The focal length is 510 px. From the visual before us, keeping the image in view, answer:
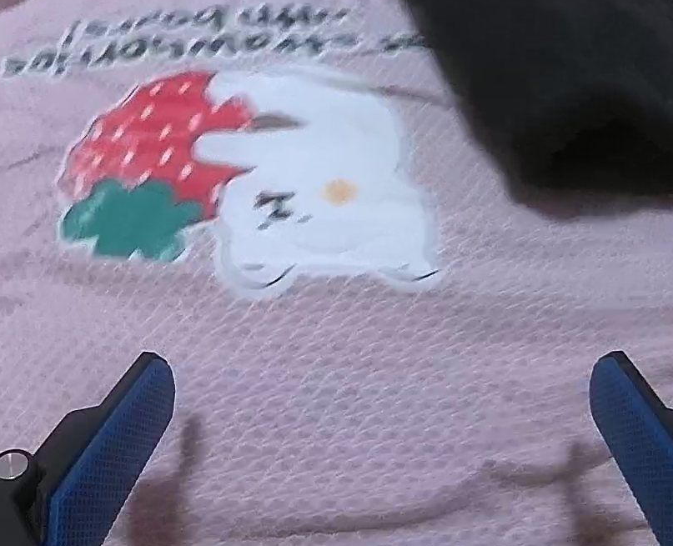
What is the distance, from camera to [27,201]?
18.3cm

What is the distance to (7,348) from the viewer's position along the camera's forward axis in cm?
13.9

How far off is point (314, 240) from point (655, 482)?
13.2cm

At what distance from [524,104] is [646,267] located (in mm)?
80

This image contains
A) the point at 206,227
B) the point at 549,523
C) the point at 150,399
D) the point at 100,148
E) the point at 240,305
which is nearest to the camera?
the point at 150,399

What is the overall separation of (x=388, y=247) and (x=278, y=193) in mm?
47

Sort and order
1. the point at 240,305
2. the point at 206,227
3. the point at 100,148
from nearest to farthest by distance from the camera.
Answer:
the point at 240,305 → the point at 206,227 → the point at 100,148

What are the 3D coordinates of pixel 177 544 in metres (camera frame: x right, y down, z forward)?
(-0.041, 0.070, 0.114)

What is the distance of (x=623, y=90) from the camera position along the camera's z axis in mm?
157

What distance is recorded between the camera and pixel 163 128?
213mm

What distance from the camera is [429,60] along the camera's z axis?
254 millimetres

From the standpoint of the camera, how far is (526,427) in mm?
136

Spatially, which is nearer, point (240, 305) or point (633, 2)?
point (240, 305)

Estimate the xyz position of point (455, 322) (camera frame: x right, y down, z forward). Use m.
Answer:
(0.037, 0.016, 0.156)

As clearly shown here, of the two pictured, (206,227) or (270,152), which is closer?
(206,227)

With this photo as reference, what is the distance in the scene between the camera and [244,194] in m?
0.191

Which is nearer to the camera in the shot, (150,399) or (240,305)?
(150,399)

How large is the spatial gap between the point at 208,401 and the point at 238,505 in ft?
0.099

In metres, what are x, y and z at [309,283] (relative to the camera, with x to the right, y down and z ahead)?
(-0.008, 0.003, 0.160)

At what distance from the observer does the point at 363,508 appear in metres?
0.122

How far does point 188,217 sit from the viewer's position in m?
0.183

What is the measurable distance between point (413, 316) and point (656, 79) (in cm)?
14.7
